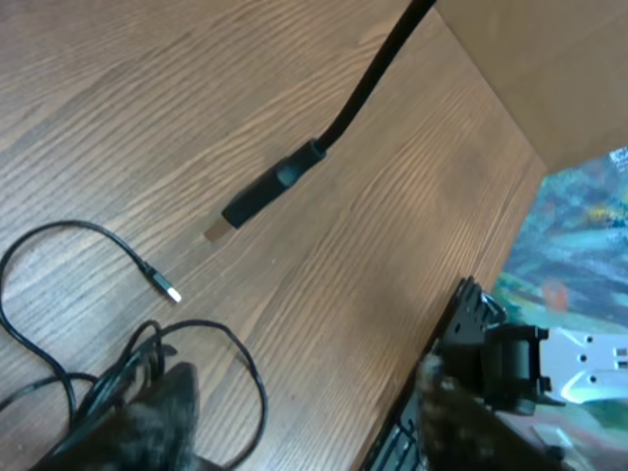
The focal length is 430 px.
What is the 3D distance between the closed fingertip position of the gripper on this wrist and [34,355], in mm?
334

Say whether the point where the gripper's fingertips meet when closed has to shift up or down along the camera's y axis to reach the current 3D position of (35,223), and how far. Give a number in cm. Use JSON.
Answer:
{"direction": "up", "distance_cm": 4.4}

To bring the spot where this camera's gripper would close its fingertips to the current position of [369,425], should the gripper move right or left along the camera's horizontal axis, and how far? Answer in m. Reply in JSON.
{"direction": "right", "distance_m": 0.064}

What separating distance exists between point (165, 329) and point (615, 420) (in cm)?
144.4

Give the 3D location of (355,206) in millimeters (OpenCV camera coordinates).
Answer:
(54, -39, 560)

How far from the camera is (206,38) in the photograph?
505 millimetres

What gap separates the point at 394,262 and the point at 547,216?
581 millimetres

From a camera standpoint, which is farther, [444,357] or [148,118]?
[444,357]

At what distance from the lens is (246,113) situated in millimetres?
508

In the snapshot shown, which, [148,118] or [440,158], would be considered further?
[440,158]

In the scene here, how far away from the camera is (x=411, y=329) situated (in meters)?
0.556

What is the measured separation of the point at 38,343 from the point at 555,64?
861mm

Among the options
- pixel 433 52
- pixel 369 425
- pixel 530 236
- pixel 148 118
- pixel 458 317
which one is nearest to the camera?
pixel 148 118

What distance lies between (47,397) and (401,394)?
37.3cm

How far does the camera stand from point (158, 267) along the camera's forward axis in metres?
0.406

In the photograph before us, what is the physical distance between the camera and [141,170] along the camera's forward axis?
42.2cm

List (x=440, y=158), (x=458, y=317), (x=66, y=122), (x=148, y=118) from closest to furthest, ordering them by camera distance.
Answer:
(x=66, y=122) → (x=148, y=118) → (x=458, y=317) → (x=440, y=158)

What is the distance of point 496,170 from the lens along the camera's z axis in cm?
76.5

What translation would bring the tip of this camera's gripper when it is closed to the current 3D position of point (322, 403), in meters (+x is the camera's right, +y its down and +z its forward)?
(0.010, 0.148, 0.364)

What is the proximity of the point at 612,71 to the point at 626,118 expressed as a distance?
9.0 centimetres

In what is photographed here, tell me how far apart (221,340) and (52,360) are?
0.144 m

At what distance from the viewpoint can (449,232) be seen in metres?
0.649

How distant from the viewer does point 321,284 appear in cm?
49.9

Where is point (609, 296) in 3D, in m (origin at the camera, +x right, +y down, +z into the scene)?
(0.696, 0.144, 0.994)

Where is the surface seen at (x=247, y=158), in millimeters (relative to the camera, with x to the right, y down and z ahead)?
(-76, -88, 492)

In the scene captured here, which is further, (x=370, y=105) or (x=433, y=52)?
(x=433, y=52)

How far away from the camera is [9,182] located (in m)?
0.359
